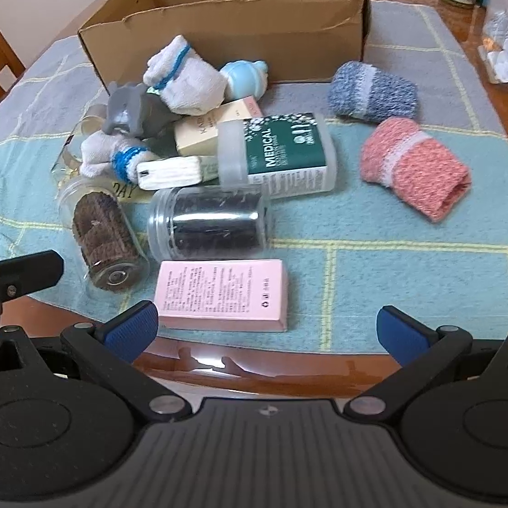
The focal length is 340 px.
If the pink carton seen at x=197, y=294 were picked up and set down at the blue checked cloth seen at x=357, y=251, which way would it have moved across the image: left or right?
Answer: right
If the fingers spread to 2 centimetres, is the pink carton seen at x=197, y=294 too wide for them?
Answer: yes
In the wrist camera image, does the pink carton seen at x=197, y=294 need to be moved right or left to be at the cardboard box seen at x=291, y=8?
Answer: right
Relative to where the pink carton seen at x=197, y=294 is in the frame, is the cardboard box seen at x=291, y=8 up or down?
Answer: up
